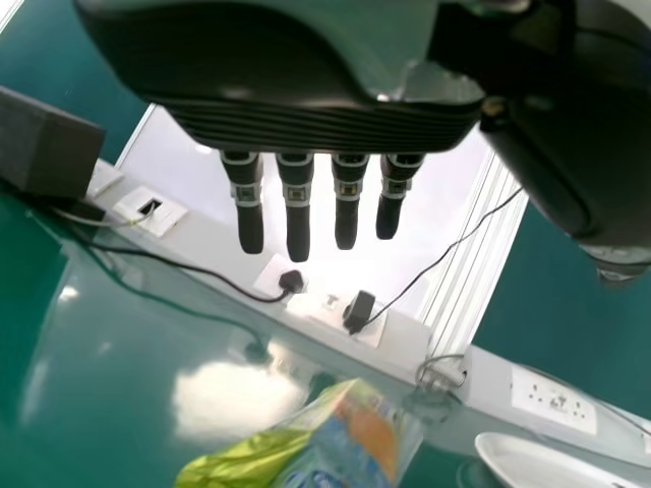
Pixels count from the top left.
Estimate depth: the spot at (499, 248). Looks like 64.0 cm.
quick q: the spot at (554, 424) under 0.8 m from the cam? yes
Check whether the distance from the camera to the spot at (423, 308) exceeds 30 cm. yes
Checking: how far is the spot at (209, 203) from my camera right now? Close to 65.8 cm.
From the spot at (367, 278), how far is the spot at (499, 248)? Somewhere around 23.6 cm.
